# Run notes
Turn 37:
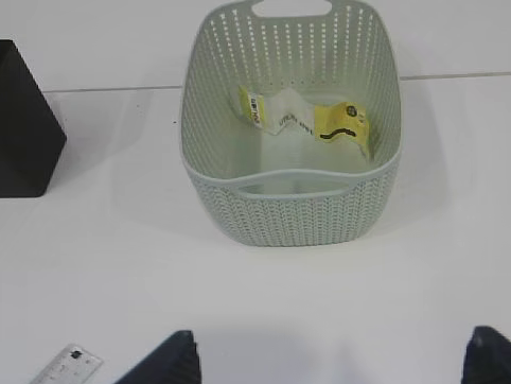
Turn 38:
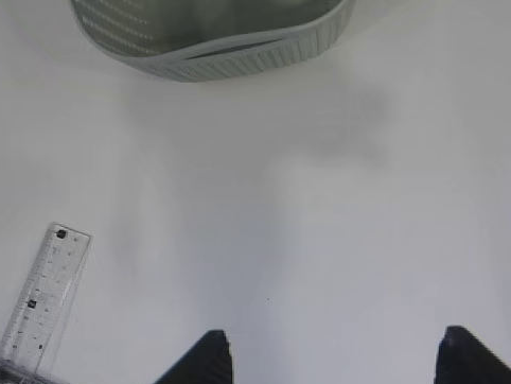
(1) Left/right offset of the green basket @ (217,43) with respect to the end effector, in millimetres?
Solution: left 49 mm
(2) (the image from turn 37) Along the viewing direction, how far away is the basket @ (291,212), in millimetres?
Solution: about 355 mm
